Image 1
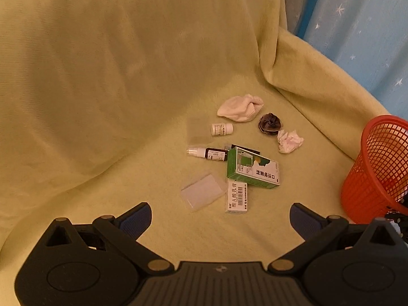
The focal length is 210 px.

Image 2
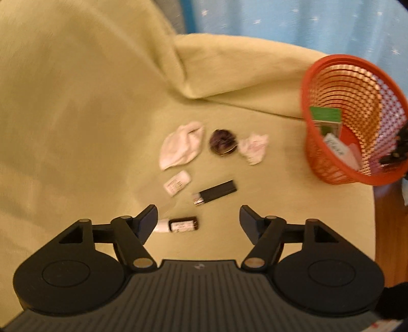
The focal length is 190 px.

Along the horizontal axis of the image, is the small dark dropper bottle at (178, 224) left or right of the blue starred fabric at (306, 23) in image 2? left
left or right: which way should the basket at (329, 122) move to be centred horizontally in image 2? left
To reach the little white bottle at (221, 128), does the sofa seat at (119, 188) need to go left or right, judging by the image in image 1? right
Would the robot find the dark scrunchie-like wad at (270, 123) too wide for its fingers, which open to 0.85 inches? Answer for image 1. yes
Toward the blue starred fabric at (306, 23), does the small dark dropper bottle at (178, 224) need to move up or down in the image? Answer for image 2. up
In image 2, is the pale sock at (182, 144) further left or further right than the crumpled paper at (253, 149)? left
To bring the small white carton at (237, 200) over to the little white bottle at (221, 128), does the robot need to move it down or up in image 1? up
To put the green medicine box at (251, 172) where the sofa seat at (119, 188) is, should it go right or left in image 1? left
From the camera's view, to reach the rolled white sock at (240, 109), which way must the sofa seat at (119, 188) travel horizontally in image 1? right
